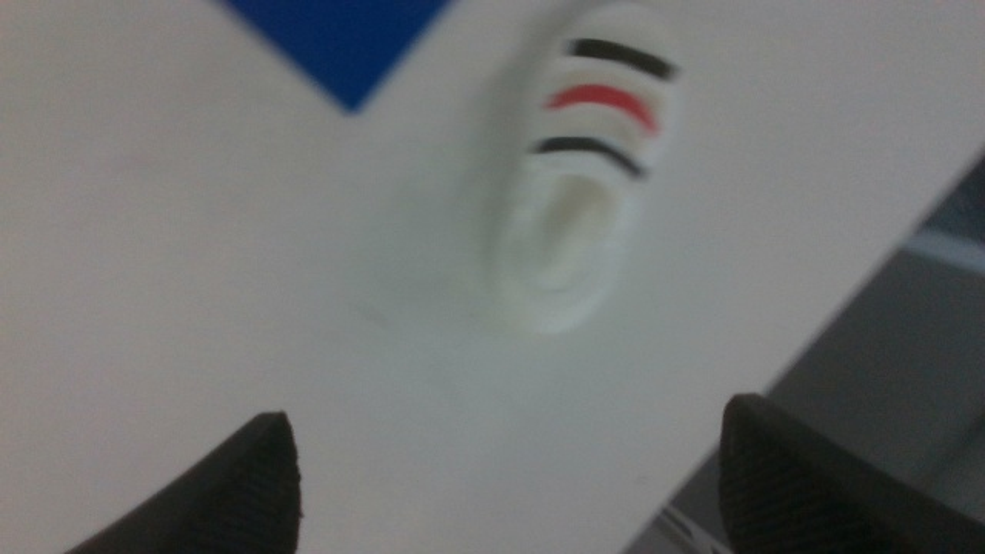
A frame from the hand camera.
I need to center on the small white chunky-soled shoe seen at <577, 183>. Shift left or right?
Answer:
Right.
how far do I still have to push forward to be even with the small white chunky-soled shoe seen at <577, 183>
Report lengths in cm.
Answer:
14.4 cm.
